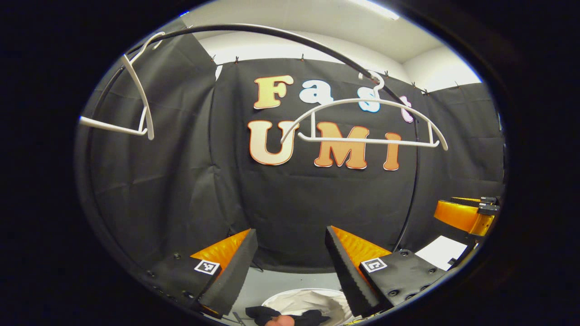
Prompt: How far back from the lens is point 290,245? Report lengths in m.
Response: 0.894 m

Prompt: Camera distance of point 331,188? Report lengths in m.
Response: 0.860 m

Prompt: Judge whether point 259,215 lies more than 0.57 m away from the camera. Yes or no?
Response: Yes

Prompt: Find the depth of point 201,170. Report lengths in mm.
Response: 817 mm

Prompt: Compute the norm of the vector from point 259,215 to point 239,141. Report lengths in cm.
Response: 57.3 cm

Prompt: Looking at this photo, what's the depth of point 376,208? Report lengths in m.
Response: 0.765 m

